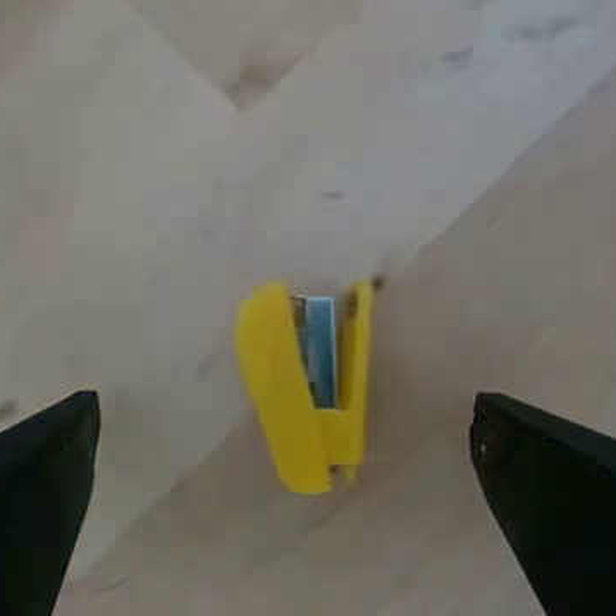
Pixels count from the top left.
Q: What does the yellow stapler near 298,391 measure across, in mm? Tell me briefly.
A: 23 mm
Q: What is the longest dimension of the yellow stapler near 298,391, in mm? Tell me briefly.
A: I make the yellow stapler near 298,391 about 35 mm.
